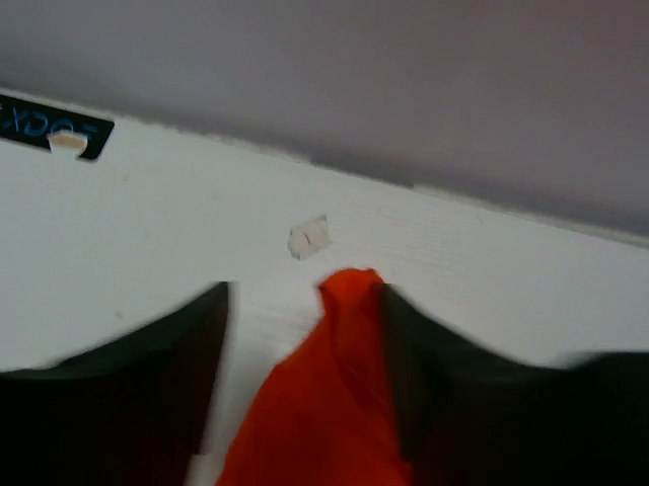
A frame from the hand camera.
1. fingertips to the orange cloth near (325, 405) under 20 centimeters?
1) No
2) Yes
2
